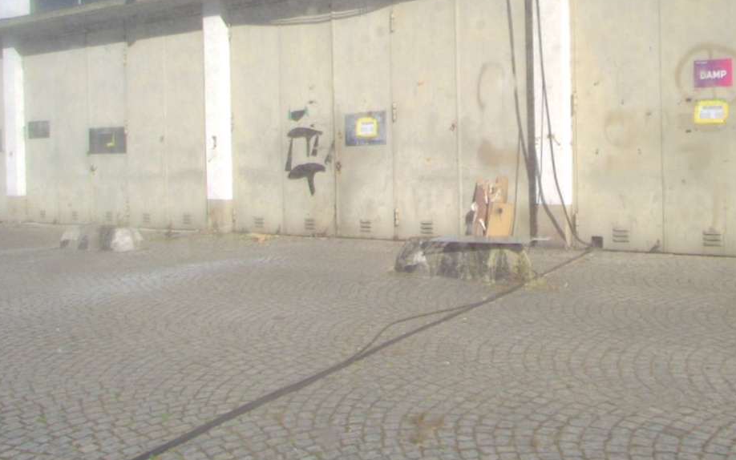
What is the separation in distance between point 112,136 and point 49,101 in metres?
2.09

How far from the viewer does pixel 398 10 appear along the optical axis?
429 inches

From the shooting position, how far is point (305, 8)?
1194 centimetres

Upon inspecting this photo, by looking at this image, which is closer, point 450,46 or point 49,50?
point 450,46

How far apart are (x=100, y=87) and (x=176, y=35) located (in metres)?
2.28

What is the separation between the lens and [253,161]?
12.9 m

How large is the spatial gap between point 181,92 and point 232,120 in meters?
1.34

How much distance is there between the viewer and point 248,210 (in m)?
13.0

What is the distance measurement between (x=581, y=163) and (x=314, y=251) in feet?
11.9

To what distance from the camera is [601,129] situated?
9281 mm

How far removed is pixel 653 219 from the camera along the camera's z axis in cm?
897

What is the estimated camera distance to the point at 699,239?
867 cm

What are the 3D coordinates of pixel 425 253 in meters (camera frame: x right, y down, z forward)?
(0.59, 0.23, 8.08)

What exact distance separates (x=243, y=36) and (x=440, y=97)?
3932 millimetres

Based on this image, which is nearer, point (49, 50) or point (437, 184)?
point (437, 184)

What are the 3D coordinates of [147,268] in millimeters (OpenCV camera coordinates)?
(-2547, 415, 9592)

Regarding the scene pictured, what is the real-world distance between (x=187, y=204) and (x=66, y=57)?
436 centimetres

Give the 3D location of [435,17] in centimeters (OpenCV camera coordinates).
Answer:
(92, -280, 1054)

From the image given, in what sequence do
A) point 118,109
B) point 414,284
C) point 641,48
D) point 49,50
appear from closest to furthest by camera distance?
point 414,284 → point 641,48 → point 118,109 → point 49,50

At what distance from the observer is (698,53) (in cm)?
845

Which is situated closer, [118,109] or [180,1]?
[180,1]

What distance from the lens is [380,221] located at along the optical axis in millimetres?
11430

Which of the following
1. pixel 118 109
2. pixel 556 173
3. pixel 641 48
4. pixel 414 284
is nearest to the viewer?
pixel 414 284
